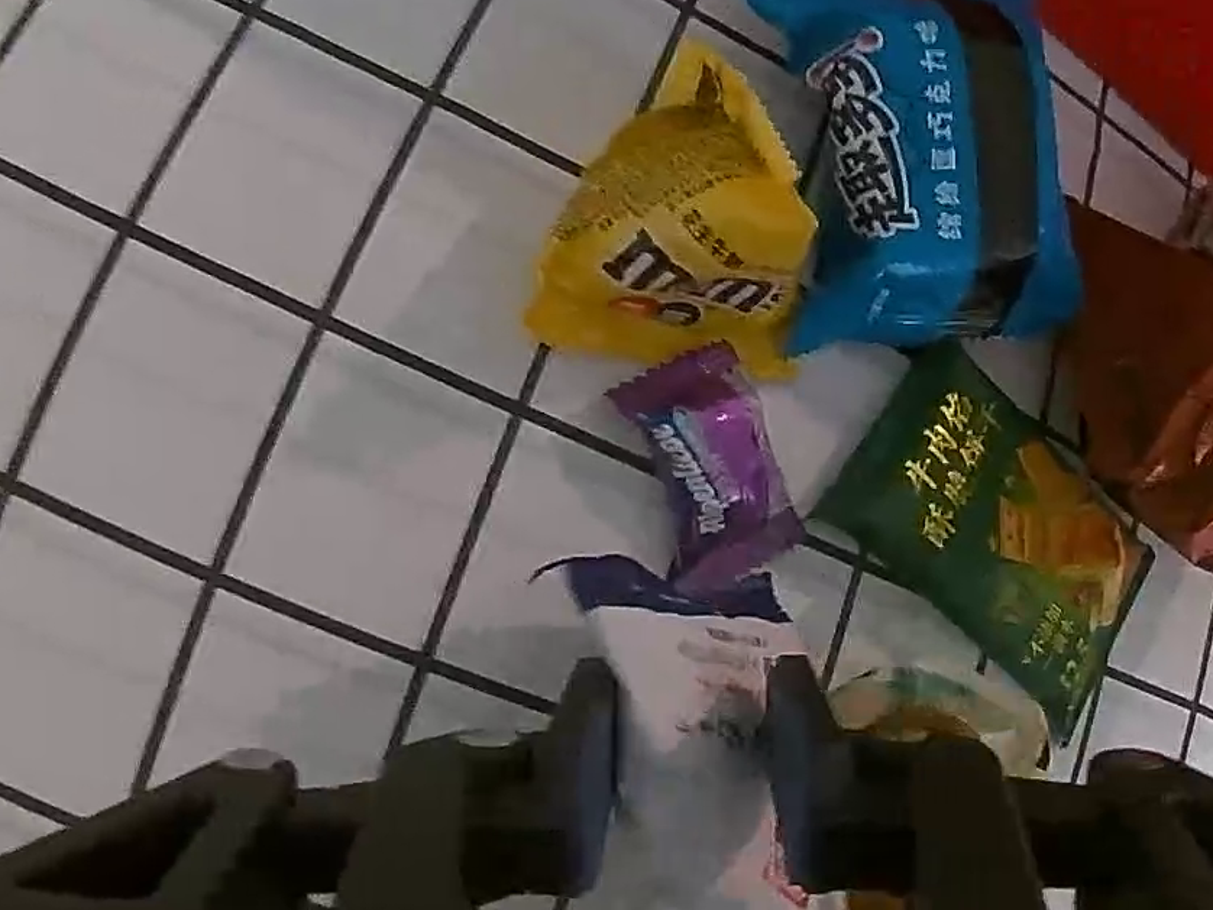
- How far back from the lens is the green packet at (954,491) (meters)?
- 0.21 m or so.
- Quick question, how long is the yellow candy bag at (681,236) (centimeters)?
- Around 6 cm long.
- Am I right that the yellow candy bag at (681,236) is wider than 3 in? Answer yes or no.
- No.
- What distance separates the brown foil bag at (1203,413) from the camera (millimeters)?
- That's 205 mm.
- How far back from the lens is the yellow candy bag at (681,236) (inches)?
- About 7 in from the camera.
